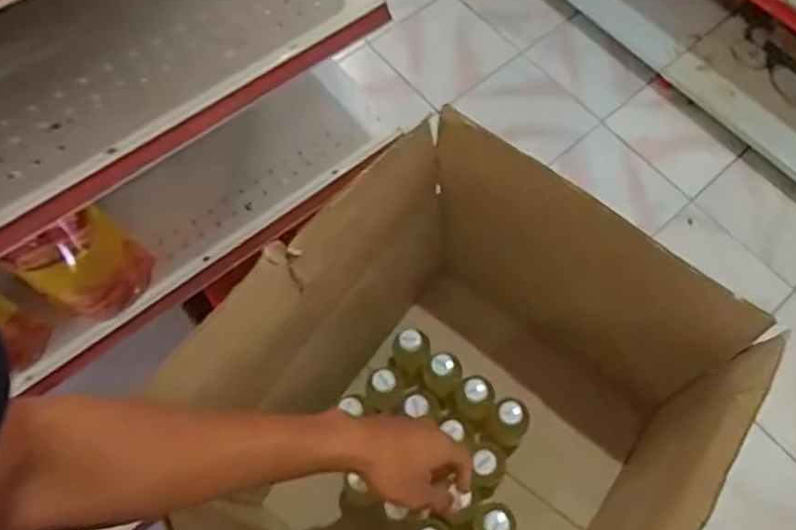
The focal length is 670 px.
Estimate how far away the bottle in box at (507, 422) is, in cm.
87.0
